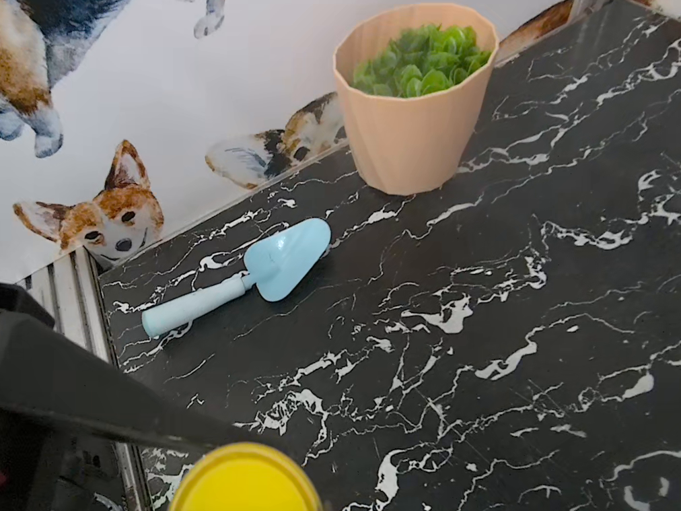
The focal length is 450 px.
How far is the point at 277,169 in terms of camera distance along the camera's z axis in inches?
22.80

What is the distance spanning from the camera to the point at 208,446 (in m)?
0.108

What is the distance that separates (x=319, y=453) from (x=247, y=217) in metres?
0.249

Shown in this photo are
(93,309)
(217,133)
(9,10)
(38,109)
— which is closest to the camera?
(9,10)

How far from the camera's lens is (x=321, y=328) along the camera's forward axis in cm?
40.7

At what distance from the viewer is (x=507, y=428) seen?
1.140 ft

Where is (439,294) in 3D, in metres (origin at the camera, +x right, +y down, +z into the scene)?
(0.081, 0.033, 0.415)

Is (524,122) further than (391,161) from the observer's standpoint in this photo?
Yes

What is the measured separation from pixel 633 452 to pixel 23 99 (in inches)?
21.29

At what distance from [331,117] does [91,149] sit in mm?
284

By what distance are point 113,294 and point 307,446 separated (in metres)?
0.258

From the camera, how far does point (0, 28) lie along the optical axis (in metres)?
0.334

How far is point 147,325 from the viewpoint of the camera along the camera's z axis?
390 millimetres

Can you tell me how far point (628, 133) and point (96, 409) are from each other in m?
0.531

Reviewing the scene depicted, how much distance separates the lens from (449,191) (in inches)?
18.87

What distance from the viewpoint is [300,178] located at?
1.693 feet

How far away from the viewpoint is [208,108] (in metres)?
0.476

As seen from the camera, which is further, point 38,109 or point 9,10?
point 38,109

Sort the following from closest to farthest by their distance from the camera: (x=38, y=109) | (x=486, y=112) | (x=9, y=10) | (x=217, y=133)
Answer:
1. (x=9, y=10)
2. (x=38, y=109)
3. (x=217, y=133)
4. (x=486, y=112)

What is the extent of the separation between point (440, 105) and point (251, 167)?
253mm

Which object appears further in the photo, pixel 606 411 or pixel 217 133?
pixel 217 133

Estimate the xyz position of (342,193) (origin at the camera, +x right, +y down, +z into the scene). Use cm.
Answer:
(-0.2, -6.0, 49.5)

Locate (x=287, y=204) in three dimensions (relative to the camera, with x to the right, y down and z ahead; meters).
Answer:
(-0.062, -0.051, 0.496)
